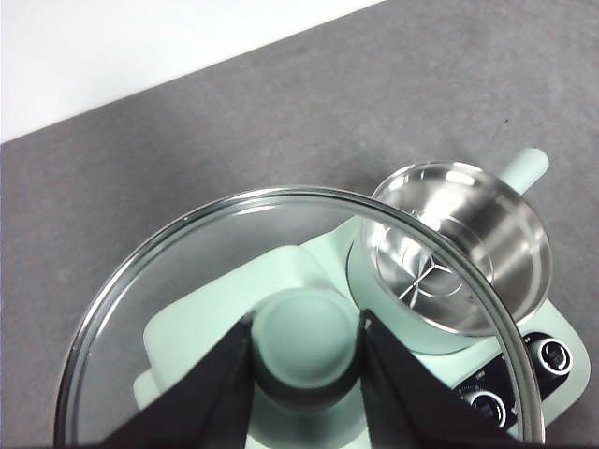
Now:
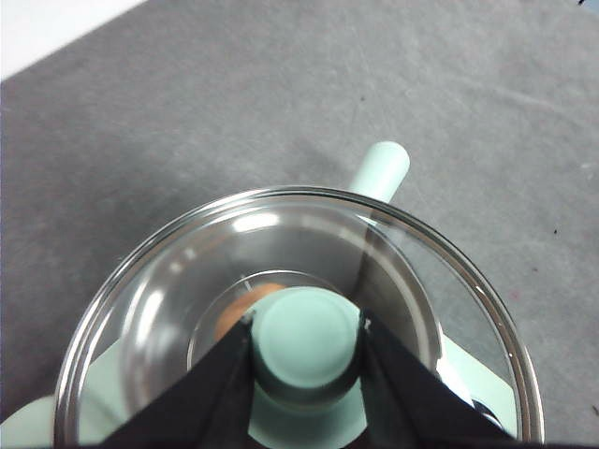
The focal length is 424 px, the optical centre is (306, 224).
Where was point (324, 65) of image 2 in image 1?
[480, 88]
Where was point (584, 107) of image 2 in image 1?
out of view
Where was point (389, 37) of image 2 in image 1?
[538, 78]
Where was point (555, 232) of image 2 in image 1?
out of view
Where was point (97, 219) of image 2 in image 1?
[302, 159]
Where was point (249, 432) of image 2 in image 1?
moved
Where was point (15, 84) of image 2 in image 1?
[258, 55]
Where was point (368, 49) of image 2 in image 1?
[518, 83]
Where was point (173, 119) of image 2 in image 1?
[361, 103]
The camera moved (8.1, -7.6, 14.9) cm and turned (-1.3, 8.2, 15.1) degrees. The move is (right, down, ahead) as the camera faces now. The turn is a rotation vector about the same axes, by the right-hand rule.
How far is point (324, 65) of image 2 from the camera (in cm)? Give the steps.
Same point in image 1: (480, 88)
Lens distortion: small
Without the rotation = (480, 88) rotated by (1.3, -8.2, -15.1) degrees = (374, 51)
Parallax in x = 374 − 324 = 50 px
Pixels from centre = 374 − 306 = 68 px
Depth = (focal length × move right − pixels from centre × move ahead) ÷ parallax = (424 × 8.1 − 68 × 14.9) ÷ 50 = (3434.4 − 1013.2) ÷ 50 = 2421.2 ÷ 50 = 48.4 cm
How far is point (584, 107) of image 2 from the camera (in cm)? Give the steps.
Same point in image 1: out of view, so can't triangulate
Depth by eye ≈ 50.4 cm
